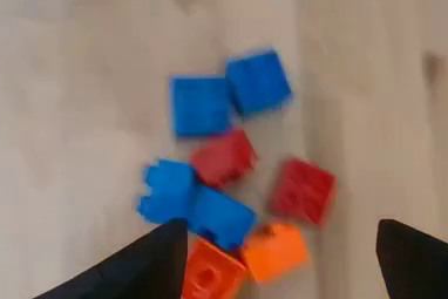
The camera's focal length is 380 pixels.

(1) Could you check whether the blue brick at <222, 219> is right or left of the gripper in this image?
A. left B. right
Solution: A.
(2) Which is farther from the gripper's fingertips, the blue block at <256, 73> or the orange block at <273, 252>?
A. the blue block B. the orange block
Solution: A.
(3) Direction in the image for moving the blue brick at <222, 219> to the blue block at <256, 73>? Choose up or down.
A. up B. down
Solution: A.
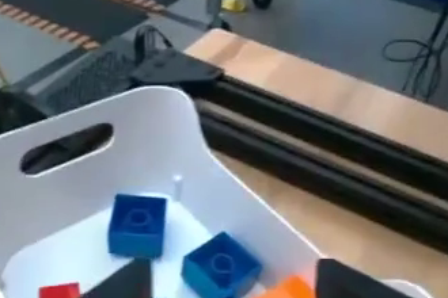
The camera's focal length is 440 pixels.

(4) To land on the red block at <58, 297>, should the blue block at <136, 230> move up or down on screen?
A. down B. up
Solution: A.
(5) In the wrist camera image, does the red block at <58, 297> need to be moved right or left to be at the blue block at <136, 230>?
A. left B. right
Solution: B.
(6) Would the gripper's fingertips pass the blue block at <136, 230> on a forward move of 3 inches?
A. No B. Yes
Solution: A.
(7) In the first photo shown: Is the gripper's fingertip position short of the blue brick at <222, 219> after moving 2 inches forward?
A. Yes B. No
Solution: A.
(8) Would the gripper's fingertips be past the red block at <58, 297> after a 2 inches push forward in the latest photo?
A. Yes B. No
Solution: B.
